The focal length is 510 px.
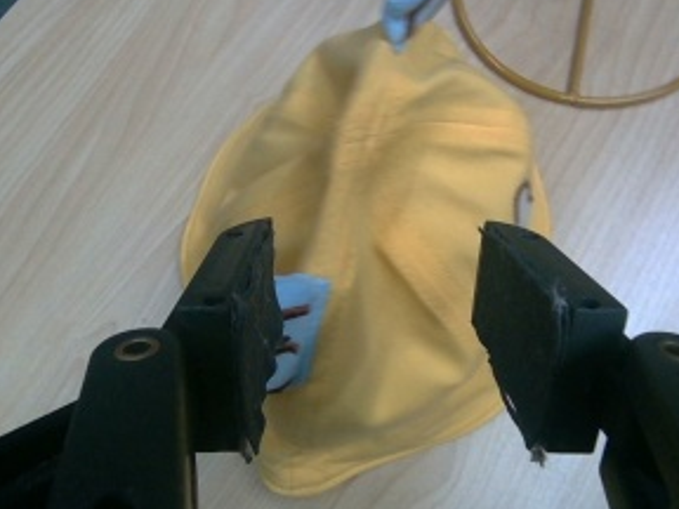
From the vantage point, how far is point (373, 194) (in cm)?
17.1

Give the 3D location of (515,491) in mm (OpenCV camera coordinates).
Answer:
(82, 110, 240)

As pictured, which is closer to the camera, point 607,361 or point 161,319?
point 607,361

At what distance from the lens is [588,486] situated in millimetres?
239

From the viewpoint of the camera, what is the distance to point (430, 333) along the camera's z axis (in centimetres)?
18.3

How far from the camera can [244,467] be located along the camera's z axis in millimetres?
251

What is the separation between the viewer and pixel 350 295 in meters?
0.16

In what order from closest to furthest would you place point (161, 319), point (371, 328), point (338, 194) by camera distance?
point (338, 194) < point (371, 328) < point (161, 319)

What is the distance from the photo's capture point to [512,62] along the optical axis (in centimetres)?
29.5

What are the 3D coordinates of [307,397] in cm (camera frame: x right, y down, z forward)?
(-1.1, 4.9, 17.6)

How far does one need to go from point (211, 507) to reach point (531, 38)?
1.011 ft

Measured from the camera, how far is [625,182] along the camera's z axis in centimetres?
27.3

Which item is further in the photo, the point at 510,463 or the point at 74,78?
the point at 74,78

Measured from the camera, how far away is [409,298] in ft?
0.59

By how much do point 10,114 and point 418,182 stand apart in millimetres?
276

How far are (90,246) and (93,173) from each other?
0.147 feet

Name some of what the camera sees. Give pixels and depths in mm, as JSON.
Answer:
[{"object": "yellow hat", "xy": [397, 255], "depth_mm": 175}, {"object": "small blue tag", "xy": [298, 342], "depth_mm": 152}]

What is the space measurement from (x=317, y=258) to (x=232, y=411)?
0.255 ft
